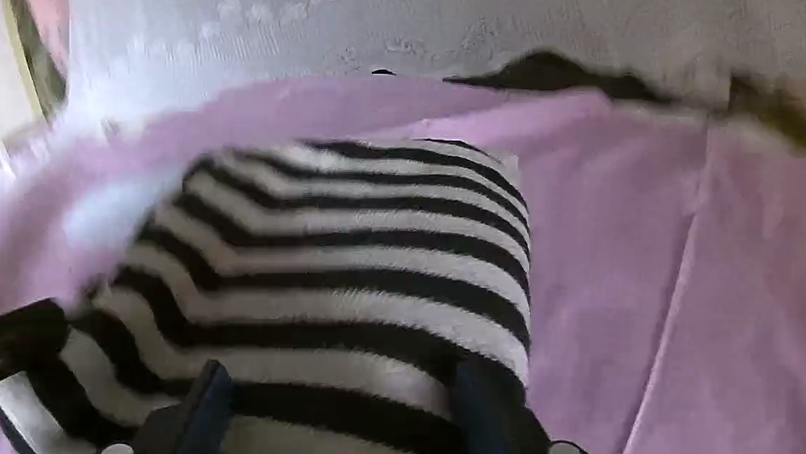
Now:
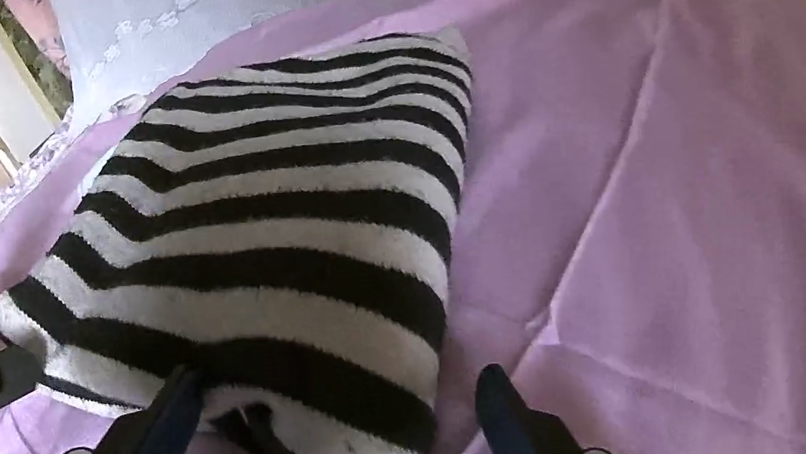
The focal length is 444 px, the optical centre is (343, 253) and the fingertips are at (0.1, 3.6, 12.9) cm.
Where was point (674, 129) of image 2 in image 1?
[709, 302]
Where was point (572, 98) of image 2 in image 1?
[620, 253]
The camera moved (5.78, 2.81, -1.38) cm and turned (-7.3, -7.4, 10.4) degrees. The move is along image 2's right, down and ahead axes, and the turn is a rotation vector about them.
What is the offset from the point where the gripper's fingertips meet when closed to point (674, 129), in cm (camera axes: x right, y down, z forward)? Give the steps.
In image 1: (709, 302)
Lens distortion: too large to triangulate
Estimated depth: about 15.2 cm
Right of the camera: about 14.9 cm
Down from the camera: about -5.6 cm
From the fingertips = (right, down, depth) - fingertips = (14.9, -5.6, 15.2) - (0.1, 3.6, 12.9) = (14.8, -9.2, 2.3) cm
Between the fingers? no
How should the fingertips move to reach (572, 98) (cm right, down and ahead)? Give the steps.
In image 1: (620, 253)
Lens distortion: too large to triangulate
Estimated depth: about 20.2 cm
Right of the camera: about 12.1 cm
Down from the camera: about -8.2 cm
From the fingertips = (right, down, depth) - fingertips = (12.1, -8.2, 20.2) - (0.1, 3.6, 12.9) = (12.0, -11.8, 7.3) cm
Between the fingers? no
